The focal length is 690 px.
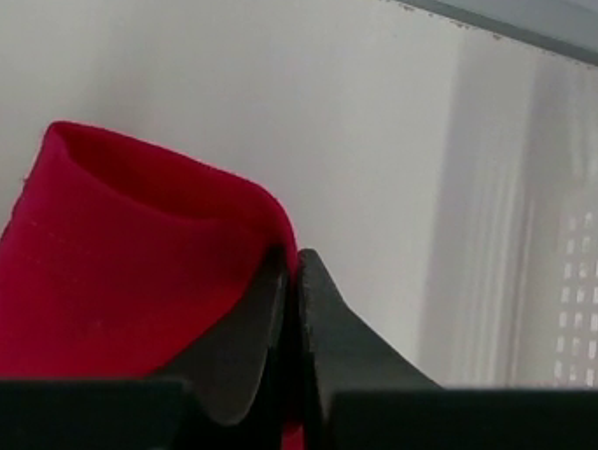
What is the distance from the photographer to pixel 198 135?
27.1 centimetres

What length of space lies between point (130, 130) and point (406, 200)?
4.74 inches

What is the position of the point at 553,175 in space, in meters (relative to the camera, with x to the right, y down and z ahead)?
(0.121, -0.023, 0.324)

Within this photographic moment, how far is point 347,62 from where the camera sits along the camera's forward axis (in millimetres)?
294

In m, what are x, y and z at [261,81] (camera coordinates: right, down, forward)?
(-0.016, -0.060, 0.281)

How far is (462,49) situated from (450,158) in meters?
0.052

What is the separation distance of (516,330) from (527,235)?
0.143 ft

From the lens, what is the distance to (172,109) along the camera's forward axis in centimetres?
26.9

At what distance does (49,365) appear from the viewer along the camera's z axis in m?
0.153

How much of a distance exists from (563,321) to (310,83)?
149 mm

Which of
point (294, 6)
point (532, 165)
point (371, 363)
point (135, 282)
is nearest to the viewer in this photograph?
point (371, 363)

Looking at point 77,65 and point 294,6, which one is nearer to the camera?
point 77,65

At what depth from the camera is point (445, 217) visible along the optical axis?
0.998 ft

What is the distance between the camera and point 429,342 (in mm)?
299

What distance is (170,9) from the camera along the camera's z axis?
271 millimetres

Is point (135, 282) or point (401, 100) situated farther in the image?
point (401, 100)

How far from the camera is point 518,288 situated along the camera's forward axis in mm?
313

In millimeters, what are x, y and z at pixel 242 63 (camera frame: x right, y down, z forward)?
(-23, -66, 279)

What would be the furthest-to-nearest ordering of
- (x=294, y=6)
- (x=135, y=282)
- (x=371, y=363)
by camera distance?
(x=294, y=6) → (x=135, y=282) → (x=371, y=363)

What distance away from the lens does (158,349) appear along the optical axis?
0.151 meters

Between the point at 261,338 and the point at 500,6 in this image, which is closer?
the point at 261,338

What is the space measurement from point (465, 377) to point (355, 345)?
22.4 centimetres

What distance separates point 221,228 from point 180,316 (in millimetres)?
21
